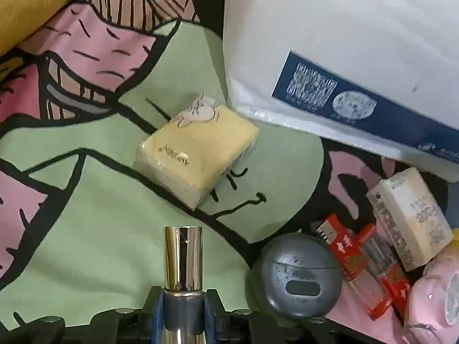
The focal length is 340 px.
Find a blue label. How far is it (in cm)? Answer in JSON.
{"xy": [393, 121], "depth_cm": 21.5}
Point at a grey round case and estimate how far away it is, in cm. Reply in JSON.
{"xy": [296, 280], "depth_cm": 19.8}
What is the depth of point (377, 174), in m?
0.259
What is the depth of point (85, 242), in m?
0.206
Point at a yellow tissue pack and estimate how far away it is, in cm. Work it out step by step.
Pixel: (196, 155)
Opposite edges: (168, 123), (225, 174)
Size in the image = sqrt((225 - 168)^2 + (174 - 123)^2) = 76 px
Real size ≈ 5.1 cm
Depth = focal length * real size / size in the image = 340 * 5.1 / 76 = 22.8 cm
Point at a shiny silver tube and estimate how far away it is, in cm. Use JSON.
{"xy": [182, 255], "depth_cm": 13.6}
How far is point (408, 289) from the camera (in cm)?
21.7
